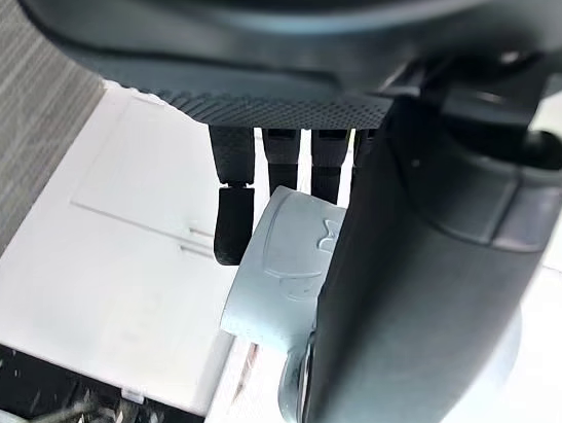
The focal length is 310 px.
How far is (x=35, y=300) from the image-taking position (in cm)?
97.3

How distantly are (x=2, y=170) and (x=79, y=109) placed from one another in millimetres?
309

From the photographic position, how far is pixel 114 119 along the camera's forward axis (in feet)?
3.89

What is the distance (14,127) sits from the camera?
3.035ft

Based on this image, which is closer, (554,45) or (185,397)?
(554,45)

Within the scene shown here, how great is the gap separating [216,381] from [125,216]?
588 mm

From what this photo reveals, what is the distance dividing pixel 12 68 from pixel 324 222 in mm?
1100

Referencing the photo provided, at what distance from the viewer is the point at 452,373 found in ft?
0.17

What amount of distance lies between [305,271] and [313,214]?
25 mm

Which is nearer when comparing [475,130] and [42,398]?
[475,130]

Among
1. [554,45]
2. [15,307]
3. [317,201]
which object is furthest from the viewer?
[15,307]

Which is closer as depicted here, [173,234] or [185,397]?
[185,397]

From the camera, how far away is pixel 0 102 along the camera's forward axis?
0.87 metres

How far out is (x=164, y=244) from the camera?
101.6cm

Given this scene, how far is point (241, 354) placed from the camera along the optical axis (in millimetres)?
858

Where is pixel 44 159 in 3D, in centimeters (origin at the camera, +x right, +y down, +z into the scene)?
(-73.5, -16.3, 103.9)

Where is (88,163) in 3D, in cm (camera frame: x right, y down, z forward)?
(-65.3, -16.4, 112.6)

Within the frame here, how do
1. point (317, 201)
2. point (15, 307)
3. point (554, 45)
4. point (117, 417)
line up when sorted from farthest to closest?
point (15, 307), point (117, 417), point (317, 201), point (554, 45)

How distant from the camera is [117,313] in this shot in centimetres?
94.9

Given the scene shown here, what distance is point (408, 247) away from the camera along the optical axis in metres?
0.05

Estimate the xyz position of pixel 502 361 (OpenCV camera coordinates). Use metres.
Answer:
(0.066, 0.045, 0.085)

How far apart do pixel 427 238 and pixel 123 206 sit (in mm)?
1154
